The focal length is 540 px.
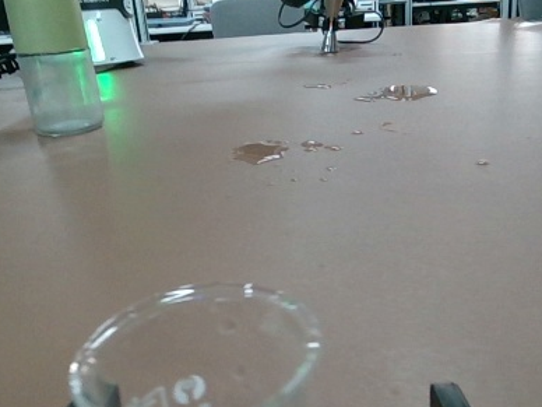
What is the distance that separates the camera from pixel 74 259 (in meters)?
0.298

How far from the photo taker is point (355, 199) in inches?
13.48

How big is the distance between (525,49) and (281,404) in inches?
38.83

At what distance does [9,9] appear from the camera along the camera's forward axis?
1.769 feet

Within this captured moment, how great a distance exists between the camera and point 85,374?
0.519 ft

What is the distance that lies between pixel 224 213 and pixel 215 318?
0.508ft

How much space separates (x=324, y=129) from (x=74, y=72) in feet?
0.870

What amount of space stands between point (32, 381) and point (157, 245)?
0.371 feet

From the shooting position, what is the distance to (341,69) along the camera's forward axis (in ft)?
2.879

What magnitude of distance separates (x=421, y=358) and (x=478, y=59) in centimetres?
80.8

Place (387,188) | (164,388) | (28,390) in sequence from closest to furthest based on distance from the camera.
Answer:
(164,388) → (28,390) → (387,188)

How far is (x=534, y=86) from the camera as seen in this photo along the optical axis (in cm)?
63.2

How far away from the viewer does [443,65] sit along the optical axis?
0.844 meters

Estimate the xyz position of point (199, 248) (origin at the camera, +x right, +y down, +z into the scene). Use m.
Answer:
(-0.038, 0.024, 0.297)

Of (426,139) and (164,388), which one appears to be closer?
(164,388)

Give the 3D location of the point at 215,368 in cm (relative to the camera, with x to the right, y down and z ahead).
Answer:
(-1.7, 5.3, 17.5)

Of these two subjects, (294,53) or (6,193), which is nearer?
(6,193)

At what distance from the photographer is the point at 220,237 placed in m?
0.308

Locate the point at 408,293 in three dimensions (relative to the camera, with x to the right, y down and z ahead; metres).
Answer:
(0.061, 0.039, 0.234)

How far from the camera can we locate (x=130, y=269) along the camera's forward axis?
0.281 meters

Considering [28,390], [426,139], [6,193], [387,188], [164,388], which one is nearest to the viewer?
[164,388]

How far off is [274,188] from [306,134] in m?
0.143

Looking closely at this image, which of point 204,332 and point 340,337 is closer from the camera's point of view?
point 204,332
